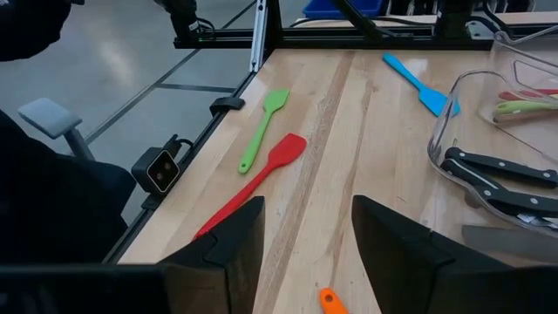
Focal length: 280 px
If the image were mirrored left-to-right, which side would the blue spatula seen at <432, 98> be on relative to the red spatula seen at <288, 149>, left or right? Answer: left
A point further along the ray from the blue spatula seen at <432, 98> past the red spatula seen at <288, 149> lies on which side of the red spatula seen at <288, 149>, right or left? Answer: left
